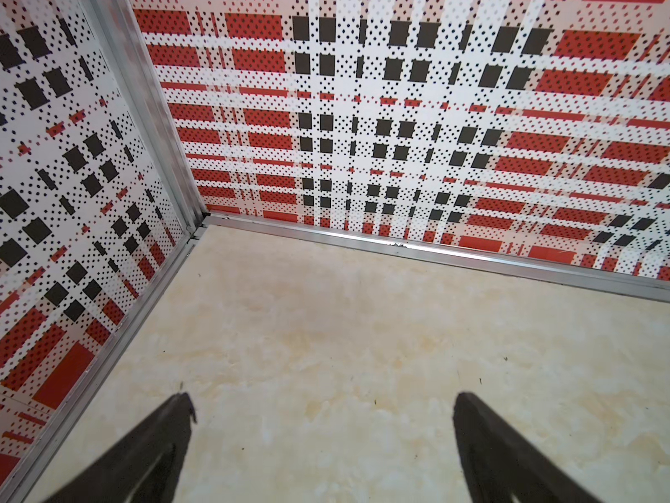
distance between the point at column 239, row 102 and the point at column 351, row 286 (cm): 29.3
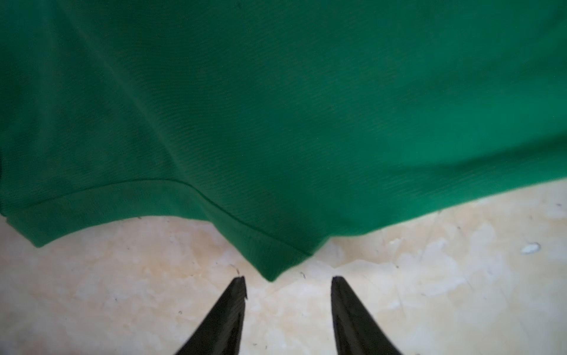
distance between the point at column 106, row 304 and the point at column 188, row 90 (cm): 18.2
